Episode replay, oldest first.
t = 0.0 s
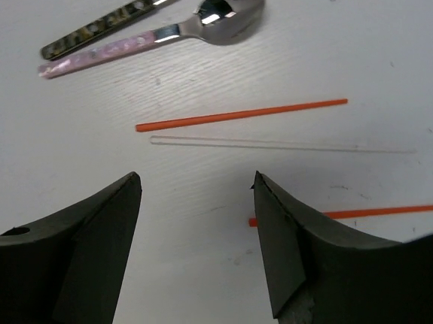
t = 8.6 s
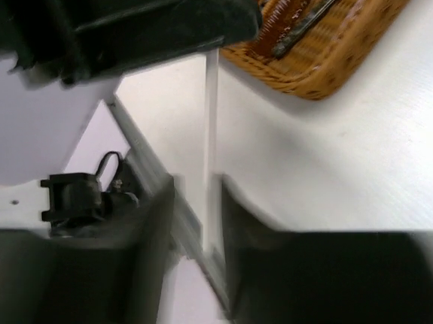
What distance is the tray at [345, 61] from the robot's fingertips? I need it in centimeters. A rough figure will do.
21cm

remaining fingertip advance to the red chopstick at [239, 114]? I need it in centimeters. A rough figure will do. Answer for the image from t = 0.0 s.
11cm

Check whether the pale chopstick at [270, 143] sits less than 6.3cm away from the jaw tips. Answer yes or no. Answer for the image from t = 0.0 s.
No

